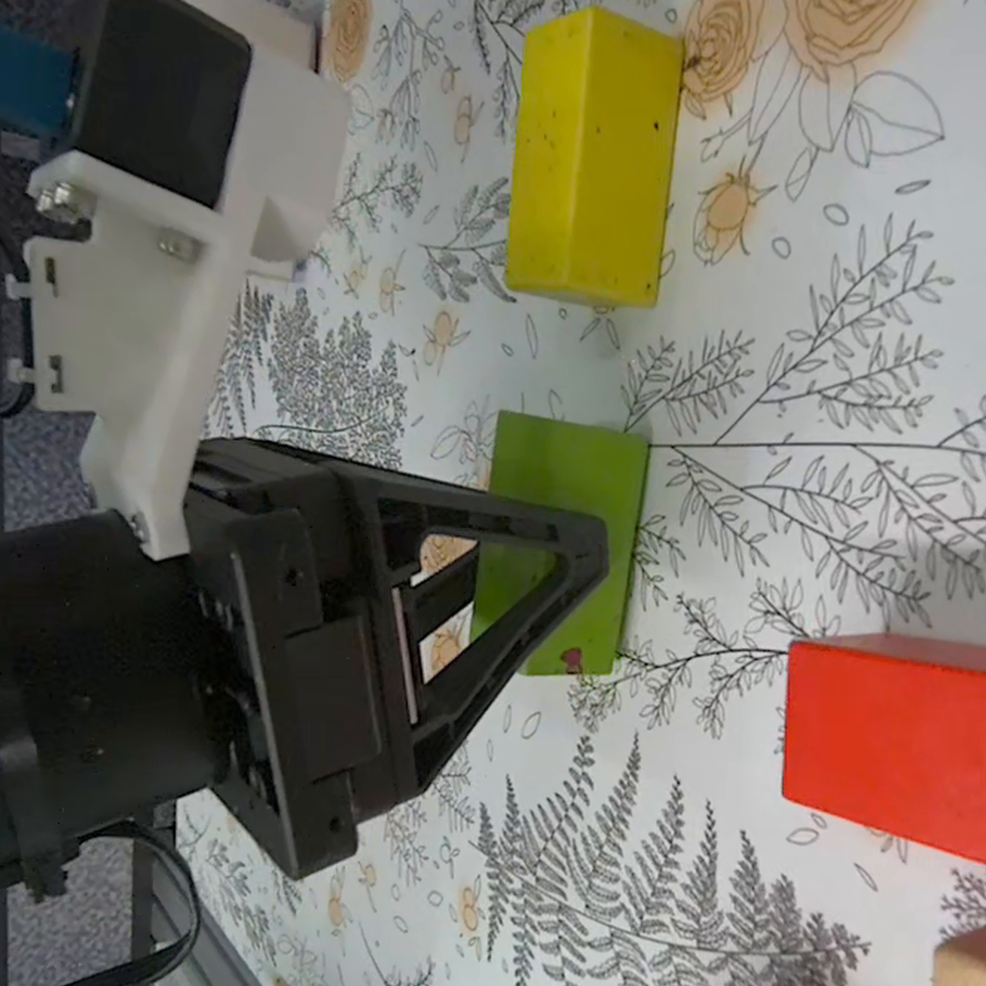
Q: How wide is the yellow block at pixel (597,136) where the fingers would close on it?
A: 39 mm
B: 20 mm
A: A
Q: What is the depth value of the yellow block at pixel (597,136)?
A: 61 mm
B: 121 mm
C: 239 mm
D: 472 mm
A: C
